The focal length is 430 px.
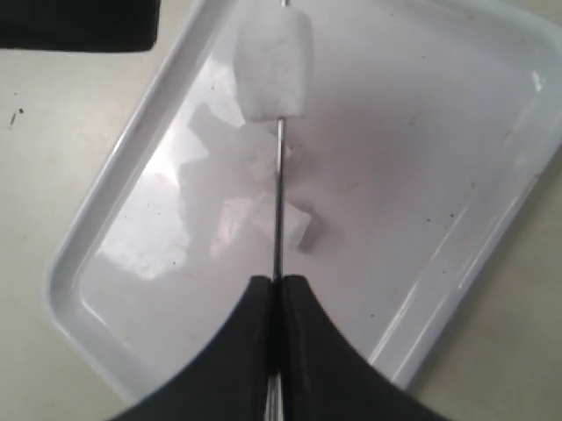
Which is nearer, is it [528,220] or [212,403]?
[212,403]

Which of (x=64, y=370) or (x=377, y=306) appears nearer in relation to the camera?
(x=377, y=306)

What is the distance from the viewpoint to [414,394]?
0.19m

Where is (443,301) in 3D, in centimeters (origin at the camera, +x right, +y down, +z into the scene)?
(7.0, 4.6, 18.6)

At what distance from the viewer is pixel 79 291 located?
26.3cm

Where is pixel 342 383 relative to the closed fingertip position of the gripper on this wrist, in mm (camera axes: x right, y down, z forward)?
(11, -1, -51)

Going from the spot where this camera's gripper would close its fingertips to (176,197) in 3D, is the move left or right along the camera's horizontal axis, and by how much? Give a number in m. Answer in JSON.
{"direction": "left", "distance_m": 0.058}

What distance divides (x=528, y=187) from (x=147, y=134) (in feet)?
0.65

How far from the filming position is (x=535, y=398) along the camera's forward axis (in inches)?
7.03

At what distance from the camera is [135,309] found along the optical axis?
248 mm

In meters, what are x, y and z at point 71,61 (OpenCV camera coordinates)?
(-0.137, -0.086, 0.288)

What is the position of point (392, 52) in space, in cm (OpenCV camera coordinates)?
(5.5, -6.9, 21.3)

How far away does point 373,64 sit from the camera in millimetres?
216

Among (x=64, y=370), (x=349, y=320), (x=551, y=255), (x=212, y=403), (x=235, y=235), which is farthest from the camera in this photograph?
(x=64, y=370)

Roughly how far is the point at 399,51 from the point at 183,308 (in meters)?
0.17

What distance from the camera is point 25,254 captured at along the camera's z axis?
0.28 meters

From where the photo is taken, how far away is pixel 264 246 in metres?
0.23

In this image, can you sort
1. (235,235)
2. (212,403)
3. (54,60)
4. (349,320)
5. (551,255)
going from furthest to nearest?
(54,60) → (235,235) → (349,320) → (551,255) → (212,403)

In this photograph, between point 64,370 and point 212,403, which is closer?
point 212,403

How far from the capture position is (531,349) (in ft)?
0.59

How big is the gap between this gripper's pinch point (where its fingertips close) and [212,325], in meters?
0.12

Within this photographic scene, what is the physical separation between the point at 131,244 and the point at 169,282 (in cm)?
3.5

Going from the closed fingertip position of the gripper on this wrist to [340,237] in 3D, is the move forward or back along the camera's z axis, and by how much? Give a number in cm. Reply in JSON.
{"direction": "forward", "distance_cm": 9.2}

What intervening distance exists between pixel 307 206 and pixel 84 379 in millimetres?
168

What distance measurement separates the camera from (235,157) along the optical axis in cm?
23.7

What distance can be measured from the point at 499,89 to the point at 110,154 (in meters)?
0.21

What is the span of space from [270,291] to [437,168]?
126 mm
